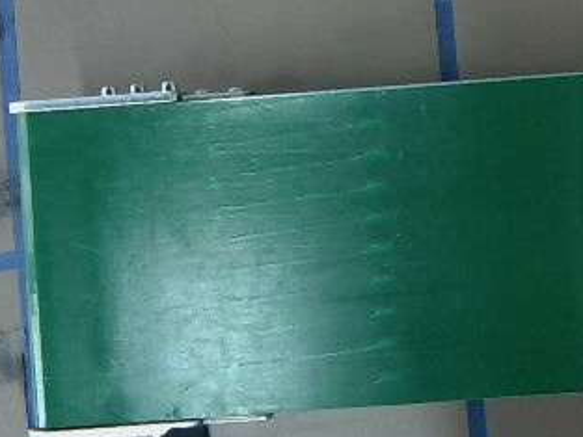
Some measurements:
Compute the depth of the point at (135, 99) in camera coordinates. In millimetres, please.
approx. 418 mm
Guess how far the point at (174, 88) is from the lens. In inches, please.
approx. 16.8 in
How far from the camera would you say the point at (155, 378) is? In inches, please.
approx. 16.9 in
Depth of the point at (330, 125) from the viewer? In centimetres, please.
approx. 40.9 cm
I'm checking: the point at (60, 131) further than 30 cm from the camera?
yes
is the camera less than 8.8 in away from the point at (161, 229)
no
